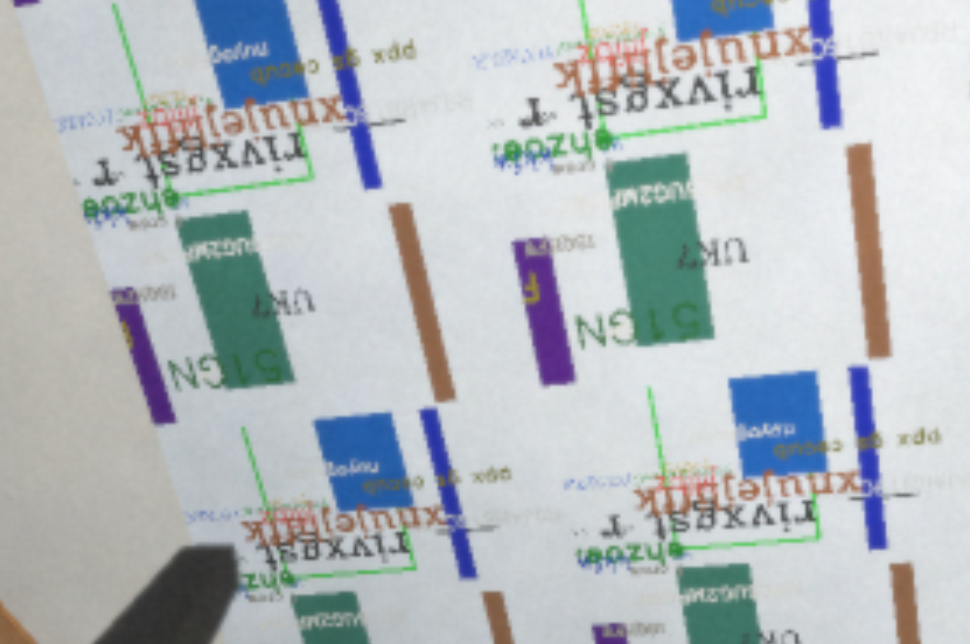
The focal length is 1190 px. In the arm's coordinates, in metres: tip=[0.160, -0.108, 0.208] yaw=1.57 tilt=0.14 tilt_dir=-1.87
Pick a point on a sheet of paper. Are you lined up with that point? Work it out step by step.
Sheet of paper: at (628, 208)
Spot straight below the gripper: (723, 231)
Error right in the picture ≈ -0.018 m
Error up in the picture ≈ 0.004 m
Picture right, in the arm's axes = (cos(yaw), sin(yaw)) = (cos(1.57), sin(1.57)) = (0.001, 1.000)
Picture up, in the arm's axes = (-sin(yaw), cos(yaw)) = (-1.000, 0.001)
Move = error right × picture right + error up × picture up = -0.018 × (0.001, 1.000) + 0.004 × (-1.000, 0.001) = (-0.004, -0.018) m
New position = tip + move = (0.160, -0.108) + (-0.004, -0.018) = (0.156, -0.126) m
Length of the move = √((-0.004)² + (-0.018)²) = 0.018 m
Lined up (within 0.02 m)? 0.018 < 0.02, so yes
